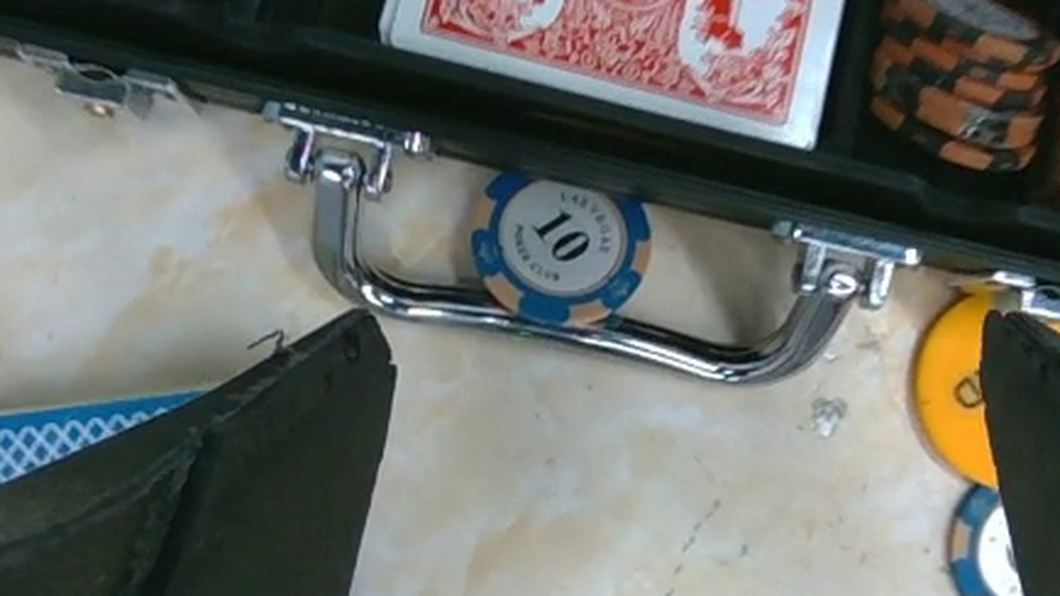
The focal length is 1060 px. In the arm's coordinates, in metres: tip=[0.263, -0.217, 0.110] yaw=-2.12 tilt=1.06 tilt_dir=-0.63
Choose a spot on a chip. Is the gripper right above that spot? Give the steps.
Chip: at (562, 238)
Going straight down, the gripper lands at: (624, 361)
Error right in the picture ≈ -0.015 m
Error up in the picture ≈ 0.026 m
Picture right, in the arm's axes = (cos(yaw), sin(yaw)) = (cos(-2.12), sin(-2.12)) = (-0.522, -0.853)
Picture up, in the arm's axes = (-sin(yaw), cos(yaw)) = (0.853, -0.522)
Move = error right · picture right + error up · picture up = -0.015 · (-0.522, -0.853) + 0.026 · (0.853, -0.522) = (0.030, -0.001) m
Target = tip + move = (0.263, -0.217) + (0.030, -0.001) = (0.293, -0.218) m
Distance to move = √(0.030² + (-0.001)²) = 0.030 m
Lined up (within 0.02 m)? 0.030 ≥ 0.02, so no
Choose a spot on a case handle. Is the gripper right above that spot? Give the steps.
Case handle: at (345, 172)
Going straight down, the gripper lands at: (624, 361)
Error right in the picture ≈ -0.057 m
Error up in the picture ≈ 0.034 m
Picture right, in the arm's axes = (cos(yaw), sin(yaw)) = (cos(-2.12), sin(-2.12)) = (-0.522, -0.853)
Picture up, in the arm's axes = (-sin(yaw), cos(yaw)) = (0.853, -0.522)
Move = error right · picture right + error up · picture up = -0.057 · (-0.522, -0.853) + 0.034 · (0.853, -0.522) = (0.059, 0.031) m
Target = tip + move = (0.263, -0.217) + (0.059, 0.031) = (0.322, -0.186) m
Distance to move = √(0.059² + 0.031²) = 0.067 m
Lined up (within 0.02 m)? 0.067 ≥ 0.02, so no
